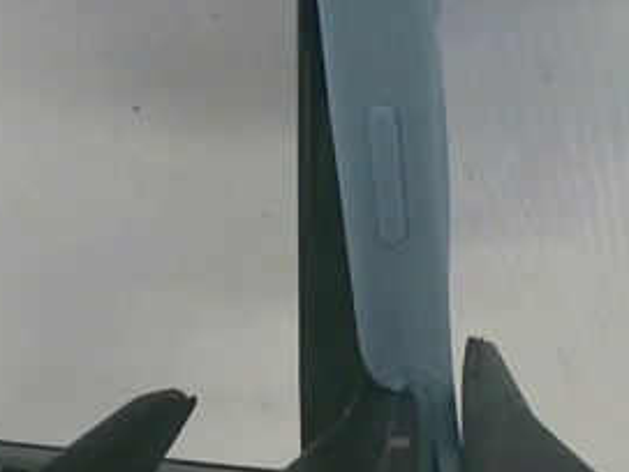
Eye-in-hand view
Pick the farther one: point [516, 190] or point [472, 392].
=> point [516, 190]
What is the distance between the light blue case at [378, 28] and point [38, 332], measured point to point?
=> 277 mm
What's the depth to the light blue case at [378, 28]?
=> 98 mm
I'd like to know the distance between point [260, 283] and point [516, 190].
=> 94 mm
